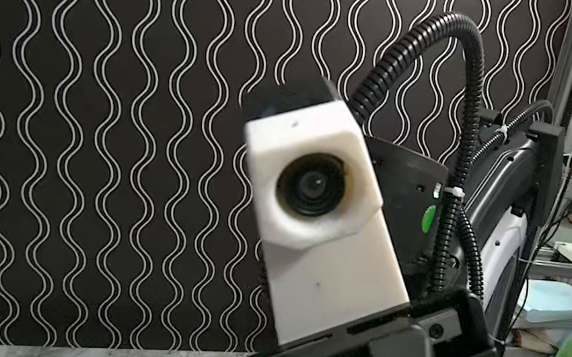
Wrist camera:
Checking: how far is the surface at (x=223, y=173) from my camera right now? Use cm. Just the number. 67.3
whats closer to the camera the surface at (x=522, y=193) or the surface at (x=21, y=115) surface at (x=522, y=193)
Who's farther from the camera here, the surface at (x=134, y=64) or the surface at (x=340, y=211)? surface at (x=134, y=64)
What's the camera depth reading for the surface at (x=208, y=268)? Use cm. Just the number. 71.0
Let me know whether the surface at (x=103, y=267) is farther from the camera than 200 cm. no
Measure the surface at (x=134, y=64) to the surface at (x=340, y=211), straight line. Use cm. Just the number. 55.9
